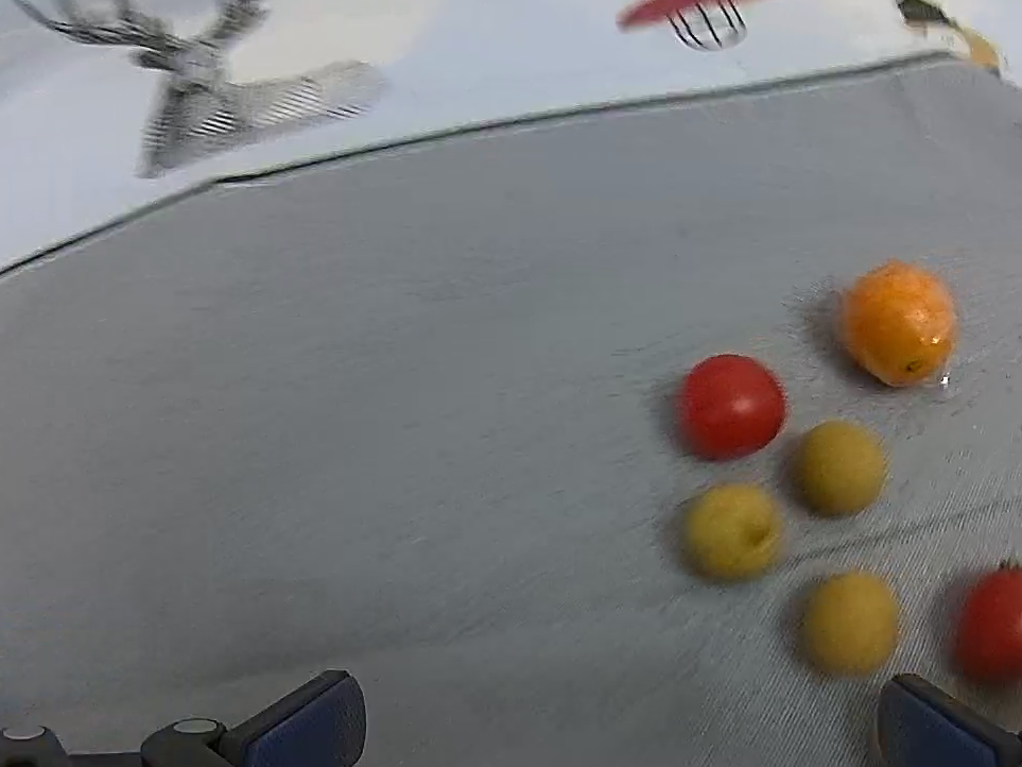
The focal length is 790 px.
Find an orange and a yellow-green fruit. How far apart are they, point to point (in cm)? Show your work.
Orange: pixel (900, 313), depth: about 22.8 cm
Yellow-green fruit: pixel (841, 462), depth: about 21.8 cm
Difference across the image: about 5.2 cm
Depth difference = 22.8 - 21.8 = 1.0 cm
Straight-line distance = sqrt(difference across the image^2 + depth difference^2) = sqrt(5.2^2 + 1.0^2) = 5.3 cm
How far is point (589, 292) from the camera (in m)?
0.261
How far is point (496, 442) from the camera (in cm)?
23.6
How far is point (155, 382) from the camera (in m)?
0.243
